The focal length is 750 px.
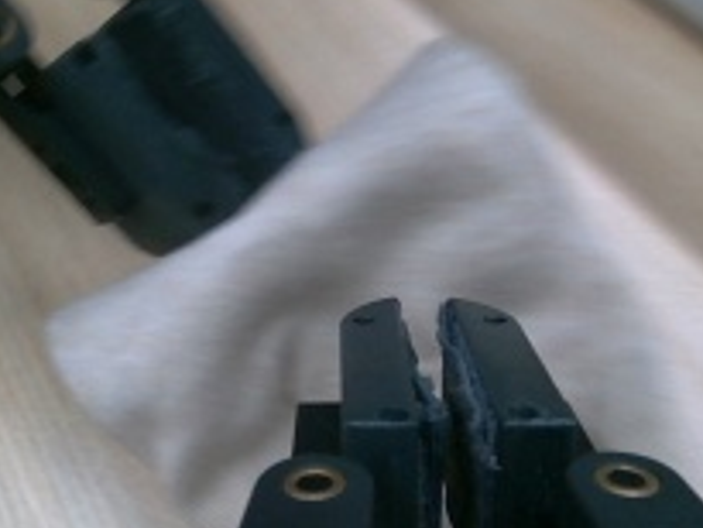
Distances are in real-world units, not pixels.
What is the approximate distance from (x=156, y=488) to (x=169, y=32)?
0.08 metres

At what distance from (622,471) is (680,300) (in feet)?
0.32

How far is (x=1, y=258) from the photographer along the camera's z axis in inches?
6.85

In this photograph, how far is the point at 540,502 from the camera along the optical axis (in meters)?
0.07

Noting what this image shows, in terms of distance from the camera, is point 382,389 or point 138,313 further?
point 138,313

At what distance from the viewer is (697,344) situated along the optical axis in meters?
0.14

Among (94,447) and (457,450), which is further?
(94,447)

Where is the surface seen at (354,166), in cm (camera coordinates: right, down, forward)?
(0.1, -1.3, 10.2)

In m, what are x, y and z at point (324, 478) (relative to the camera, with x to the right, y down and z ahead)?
(-0.002, 0.019, 0.064)

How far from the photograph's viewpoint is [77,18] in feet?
0.71

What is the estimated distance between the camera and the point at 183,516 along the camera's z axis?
0.451 ft

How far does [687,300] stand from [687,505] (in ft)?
0.33

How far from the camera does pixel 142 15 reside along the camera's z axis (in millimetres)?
122

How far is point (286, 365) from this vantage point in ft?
0.34

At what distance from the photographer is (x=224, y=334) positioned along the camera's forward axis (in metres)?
0.10

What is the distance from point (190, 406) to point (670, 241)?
109 millimetres

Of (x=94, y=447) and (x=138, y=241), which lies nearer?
(x=138, y=241)
